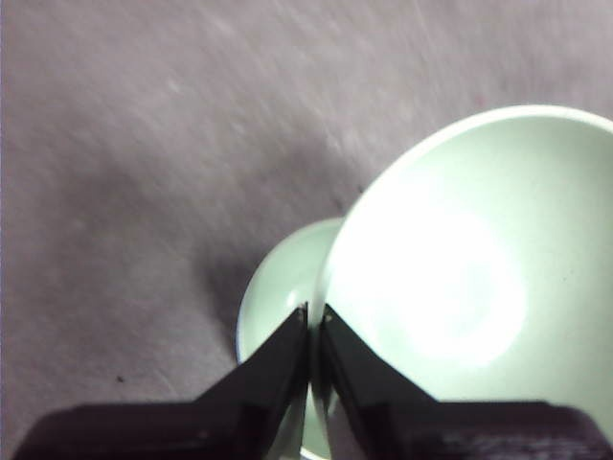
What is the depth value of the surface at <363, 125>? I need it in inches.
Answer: Close to 14.8 in.
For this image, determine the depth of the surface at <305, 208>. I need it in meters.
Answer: Close to 0.339 m.
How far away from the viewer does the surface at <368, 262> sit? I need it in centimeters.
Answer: About 15.2 cm from the camera.
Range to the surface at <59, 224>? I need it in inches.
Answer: Roughly 11.5 in.
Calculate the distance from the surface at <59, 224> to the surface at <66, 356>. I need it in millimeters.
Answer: About 86 mm apart.
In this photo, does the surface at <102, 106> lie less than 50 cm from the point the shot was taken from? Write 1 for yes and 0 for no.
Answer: 1
